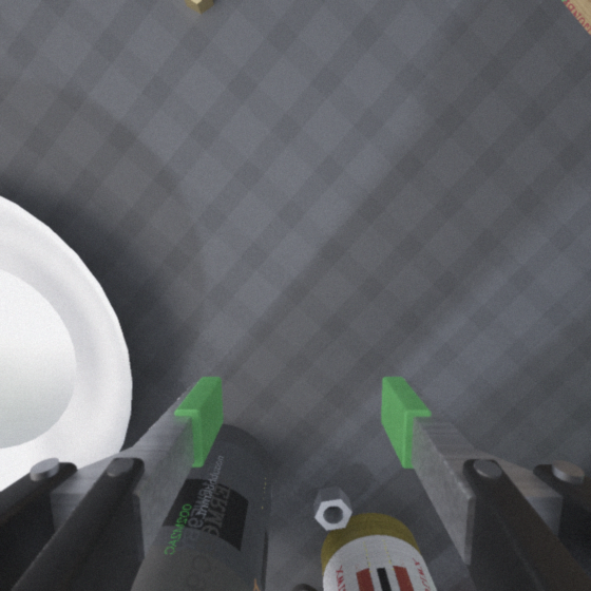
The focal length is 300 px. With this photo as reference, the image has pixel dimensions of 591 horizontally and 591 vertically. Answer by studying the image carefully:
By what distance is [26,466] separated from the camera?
0.172 meters

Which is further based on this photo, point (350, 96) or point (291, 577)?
point (291, 577)

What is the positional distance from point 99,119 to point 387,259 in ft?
0.536

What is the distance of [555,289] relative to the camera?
169 mm

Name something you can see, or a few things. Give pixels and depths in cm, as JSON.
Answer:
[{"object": "nut", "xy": [332, 514], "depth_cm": 18.6}]

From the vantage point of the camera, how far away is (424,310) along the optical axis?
170mm

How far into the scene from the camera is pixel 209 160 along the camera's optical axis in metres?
0.156

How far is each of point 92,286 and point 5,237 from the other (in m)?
0.052

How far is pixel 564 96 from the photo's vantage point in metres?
0.153

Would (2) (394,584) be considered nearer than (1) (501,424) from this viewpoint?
Yes

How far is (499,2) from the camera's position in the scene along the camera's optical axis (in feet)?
0.480

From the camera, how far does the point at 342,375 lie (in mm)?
175

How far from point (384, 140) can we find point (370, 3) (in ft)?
0.204

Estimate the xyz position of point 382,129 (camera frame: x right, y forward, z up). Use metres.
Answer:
(0.044, 0.155, 0.084)

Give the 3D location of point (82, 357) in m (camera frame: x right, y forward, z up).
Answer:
(-0.115, 0.165, -0.033)

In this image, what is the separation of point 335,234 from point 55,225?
0.484 ft

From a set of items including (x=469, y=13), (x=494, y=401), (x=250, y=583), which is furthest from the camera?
(x=494, y=401)

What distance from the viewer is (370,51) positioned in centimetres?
14.9
